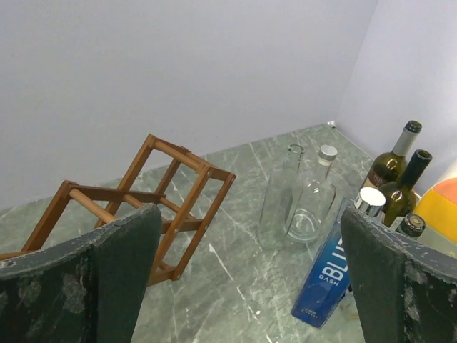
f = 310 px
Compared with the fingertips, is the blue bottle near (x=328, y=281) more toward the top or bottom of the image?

bottom

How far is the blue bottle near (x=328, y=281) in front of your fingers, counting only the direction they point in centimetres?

8.9 centimetres

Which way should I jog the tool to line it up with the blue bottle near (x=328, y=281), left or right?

right

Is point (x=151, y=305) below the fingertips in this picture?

yes

